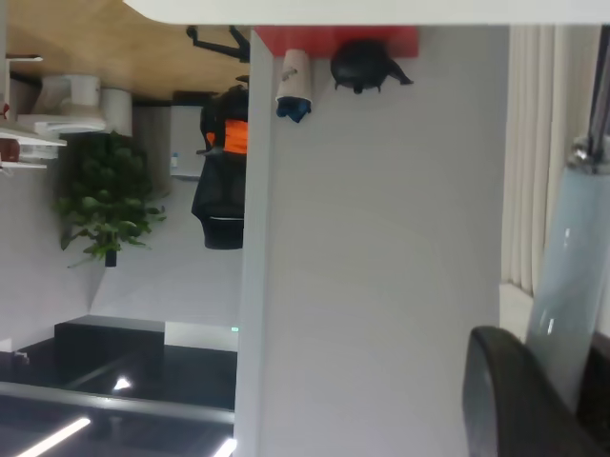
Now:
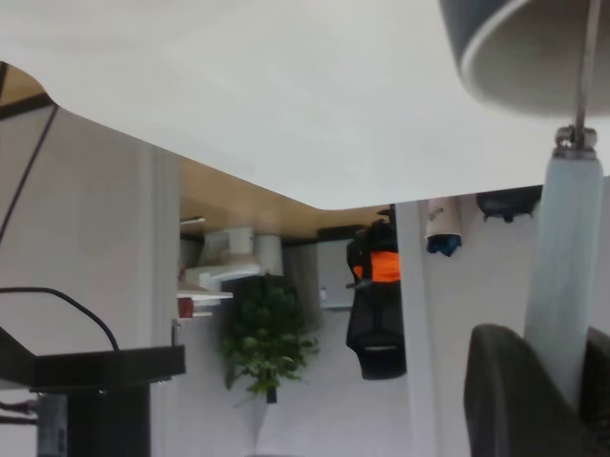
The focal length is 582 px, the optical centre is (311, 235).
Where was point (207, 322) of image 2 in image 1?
[41, 176]
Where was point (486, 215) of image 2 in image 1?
[337, 83]
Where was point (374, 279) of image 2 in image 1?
[226, 148]
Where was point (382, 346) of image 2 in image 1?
[229, 217]
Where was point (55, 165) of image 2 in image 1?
out of view
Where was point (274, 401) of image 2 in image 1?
[114, 264]
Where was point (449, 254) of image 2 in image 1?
[297, 120]
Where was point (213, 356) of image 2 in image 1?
[46, 213]
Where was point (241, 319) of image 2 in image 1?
[81, 178]
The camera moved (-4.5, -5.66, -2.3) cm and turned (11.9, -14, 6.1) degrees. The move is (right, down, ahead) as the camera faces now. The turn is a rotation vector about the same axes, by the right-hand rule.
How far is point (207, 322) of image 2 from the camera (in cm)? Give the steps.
In image 1: (41, 176)
Lens distortion: small
With the camera's turn undone = (41, 176) rotated by (-11.9, 14, -6.1) degrees = (200, 317)
Disparity in x = 200 - 207 = -7 px, too small to triangulate
Estimated depth: about 698.7 cm
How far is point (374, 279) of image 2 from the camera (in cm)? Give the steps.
In image 1: (226, 148)
Lens distortion: small
With the camera's turn undone = (226, 148) rotated by (-11.9, 14, -6.1) degrees = (367, 272)
Disparity in x = 367 - 374 = -7 px, too small to triangulate
Estimated depth: about 437.7 cm
